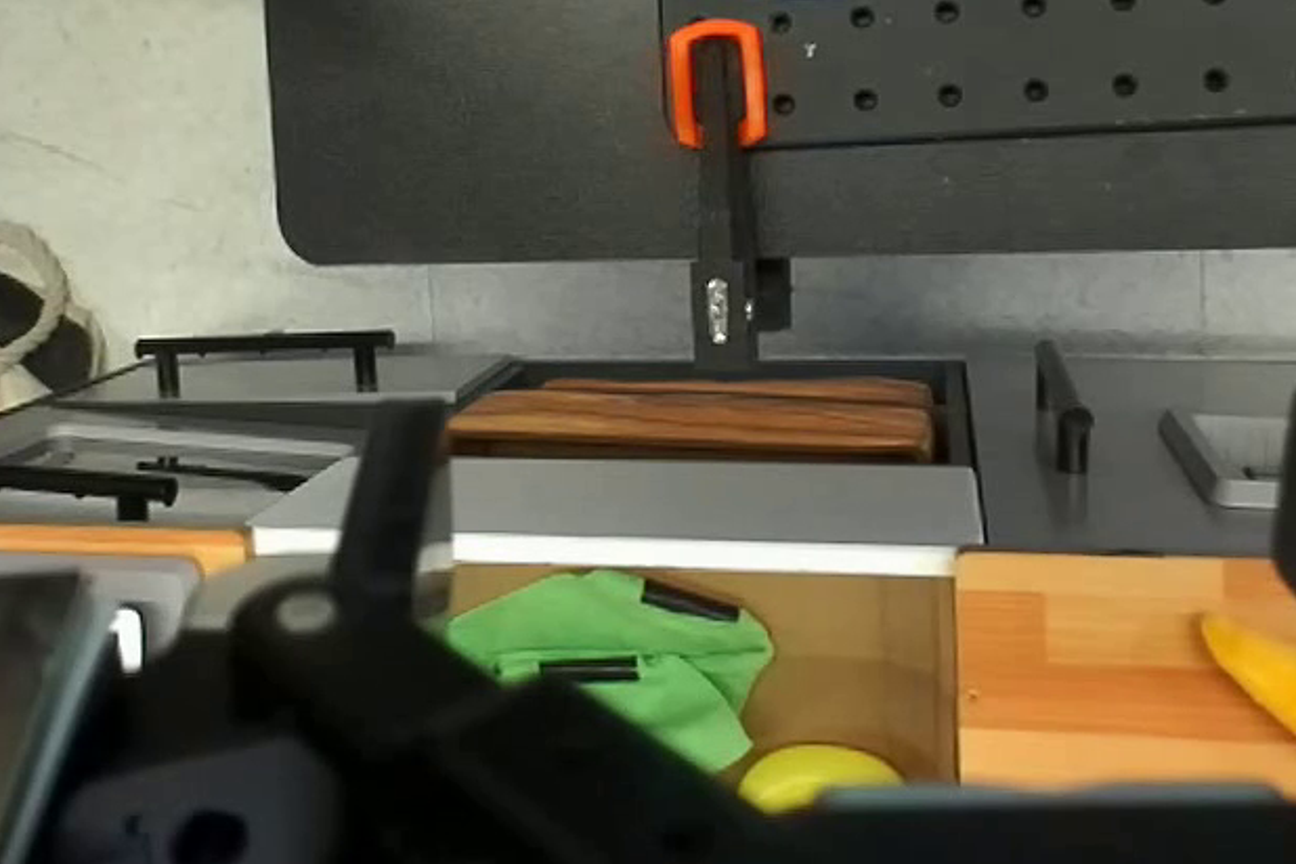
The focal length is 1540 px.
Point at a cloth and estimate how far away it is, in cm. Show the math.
Position in the image: (579, 617)
Edges: (506, 595), (747, 699)
Apparent size = √((747 - 506)² + (699 - 595)²) = 262 px
True size ≈ 13.4 cm
Depth = focal length × true size / apparent size = 1540 × 13.4 / 262 = 78.8 cm
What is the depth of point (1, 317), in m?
1.386
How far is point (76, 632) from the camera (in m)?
0.109
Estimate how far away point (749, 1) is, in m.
0.490
